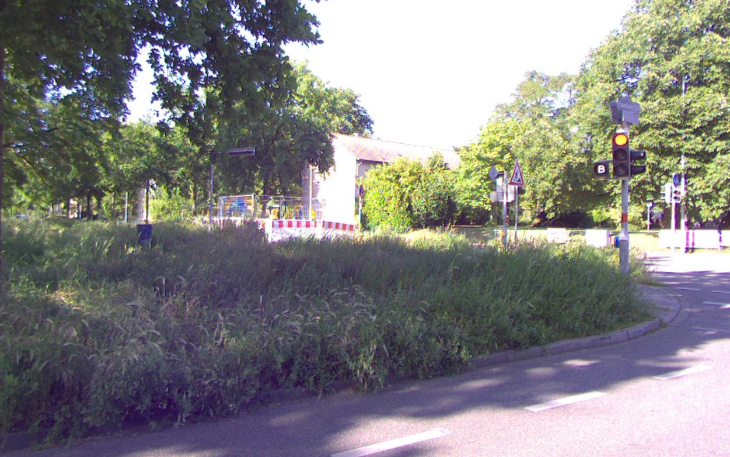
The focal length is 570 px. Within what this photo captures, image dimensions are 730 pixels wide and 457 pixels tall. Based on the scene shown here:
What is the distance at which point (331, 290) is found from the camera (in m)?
7.56

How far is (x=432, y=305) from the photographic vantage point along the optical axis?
673 cm

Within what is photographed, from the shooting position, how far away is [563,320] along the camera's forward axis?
305 inches

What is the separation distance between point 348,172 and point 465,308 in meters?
52.5

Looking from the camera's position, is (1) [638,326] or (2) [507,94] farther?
(2) [507,94]

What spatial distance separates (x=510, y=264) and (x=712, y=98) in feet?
84.4

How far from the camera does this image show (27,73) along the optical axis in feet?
24.8

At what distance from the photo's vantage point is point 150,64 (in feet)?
23.5

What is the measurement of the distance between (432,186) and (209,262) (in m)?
39.2

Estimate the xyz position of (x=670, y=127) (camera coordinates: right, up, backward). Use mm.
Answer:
(14958, 4866, -30550)

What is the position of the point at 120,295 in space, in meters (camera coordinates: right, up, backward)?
(-2.78, -0.73, -6.26)

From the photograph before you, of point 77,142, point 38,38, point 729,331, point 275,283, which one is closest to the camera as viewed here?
point 38,38

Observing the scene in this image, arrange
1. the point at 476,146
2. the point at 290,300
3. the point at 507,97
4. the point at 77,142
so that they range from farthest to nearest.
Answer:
the point at 507,97
the point at 476,146
the point at 77,142
the point at 290,300

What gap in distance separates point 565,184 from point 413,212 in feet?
51.6

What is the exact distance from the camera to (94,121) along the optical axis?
29.6 m

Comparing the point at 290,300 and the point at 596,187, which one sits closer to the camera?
the point at 290,300

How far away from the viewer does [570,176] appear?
3409 cm

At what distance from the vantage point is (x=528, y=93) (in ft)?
185

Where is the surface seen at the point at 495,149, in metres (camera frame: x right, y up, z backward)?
(8.96, 5.35, -41.58)

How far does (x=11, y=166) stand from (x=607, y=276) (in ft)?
178

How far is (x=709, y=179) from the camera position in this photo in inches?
1204

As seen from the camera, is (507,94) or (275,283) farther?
(507,94)

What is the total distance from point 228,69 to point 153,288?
2.64 m
